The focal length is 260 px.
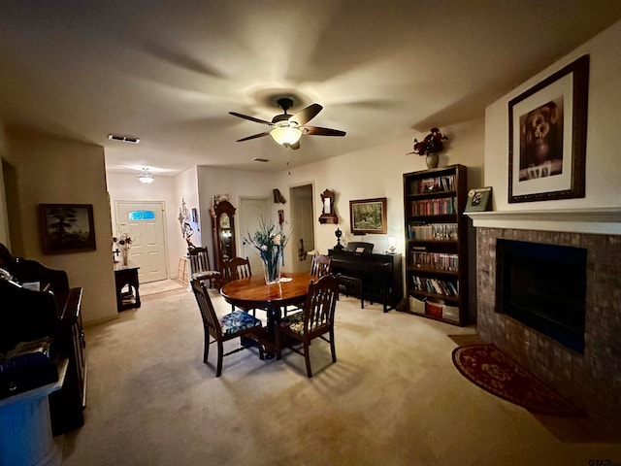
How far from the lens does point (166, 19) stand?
4.76ft

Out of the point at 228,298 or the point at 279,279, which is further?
the point at 279,279

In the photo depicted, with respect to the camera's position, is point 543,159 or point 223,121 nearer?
point 543,159

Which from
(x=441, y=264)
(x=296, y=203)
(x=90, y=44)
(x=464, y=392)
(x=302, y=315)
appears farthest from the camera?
(x=296, y=203)

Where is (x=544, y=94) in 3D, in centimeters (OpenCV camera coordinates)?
(190, -112, 210)

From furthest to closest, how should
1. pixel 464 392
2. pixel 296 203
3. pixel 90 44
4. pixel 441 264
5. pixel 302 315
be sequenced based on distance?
pixel 296 203 > pixel 441 264 > pixel 302 315 > pixel 464 392 > pixel 90 44

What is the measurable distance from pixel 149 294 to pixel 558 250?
614 centimetres

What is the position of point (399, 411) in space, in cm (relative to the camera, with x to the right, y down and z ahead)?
(64, 129, 188)

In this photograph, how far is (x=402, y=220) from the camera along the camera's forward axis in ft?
13.0

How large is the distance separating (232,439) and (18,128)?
4.06 meters

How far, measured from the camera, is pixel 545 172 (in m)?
2.13

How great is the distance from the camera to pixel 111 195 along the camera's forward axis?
18.5ft

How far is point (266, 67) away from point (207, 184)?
12.5ft

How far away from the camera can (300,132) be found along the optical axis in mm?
2381

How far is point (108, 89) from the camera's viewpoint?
7.13 feet

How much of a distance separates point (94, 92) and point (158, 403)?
2.63 m

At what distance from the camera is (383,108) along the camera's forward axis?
276cm

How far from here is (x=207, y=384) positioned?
225 cm

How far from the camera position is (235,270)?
11.5 ft

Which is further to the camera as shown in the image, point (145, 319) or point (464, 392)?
point (145, 319)

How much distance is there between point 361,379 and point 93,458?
6.21ft

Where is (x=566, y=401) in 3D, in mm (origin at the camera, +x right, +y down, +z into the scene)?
(1896, 1248, 1921)

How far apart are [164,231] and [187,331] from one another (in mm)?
3921
